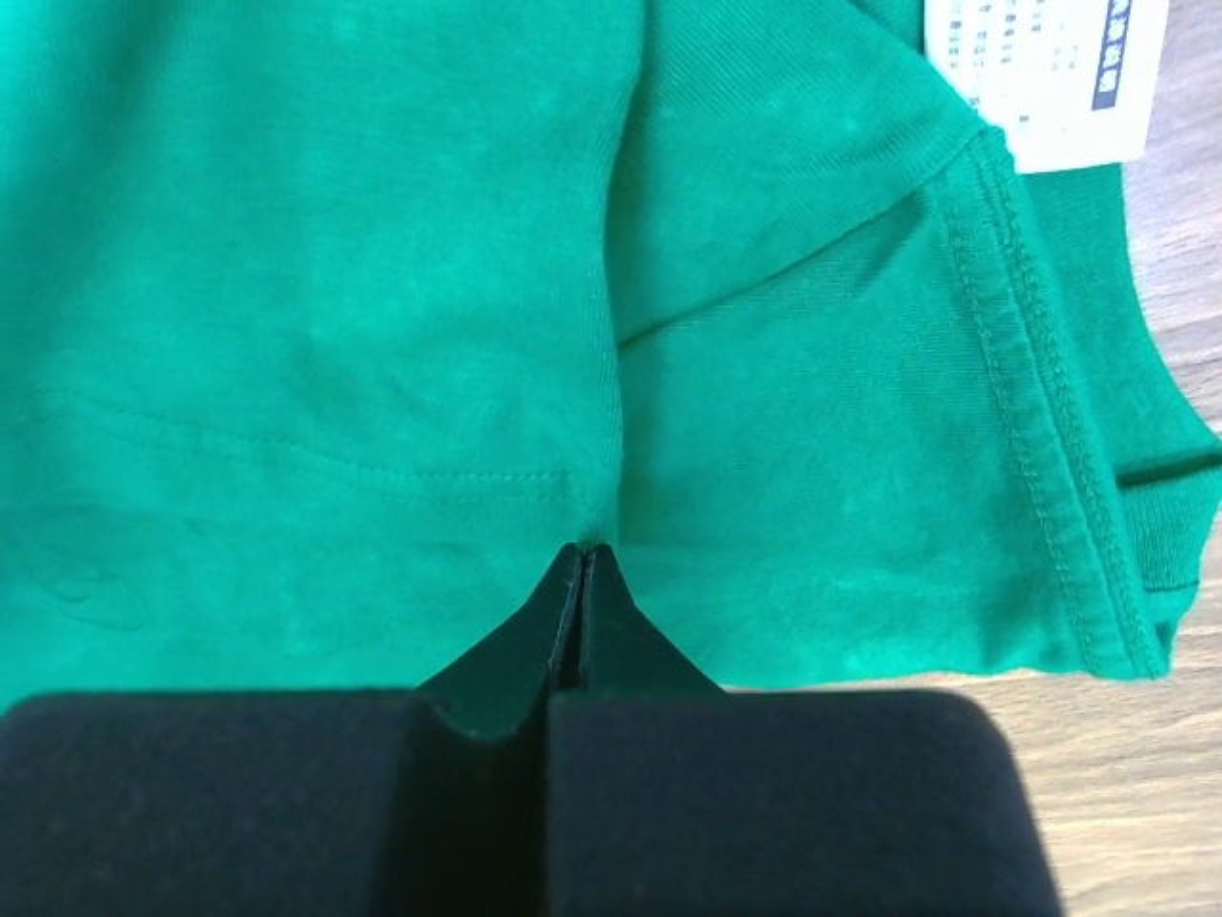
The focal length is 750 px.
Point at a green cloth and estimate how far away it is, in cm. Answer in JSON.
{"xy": [396, 300], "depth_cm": 13.2}
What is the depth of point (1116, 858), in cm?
19.4
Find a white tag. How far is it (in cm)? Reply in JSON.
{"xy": [1058, 71], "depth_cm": 10.2}
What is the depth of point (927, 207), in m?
0.110
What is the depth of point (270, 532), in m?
0.162
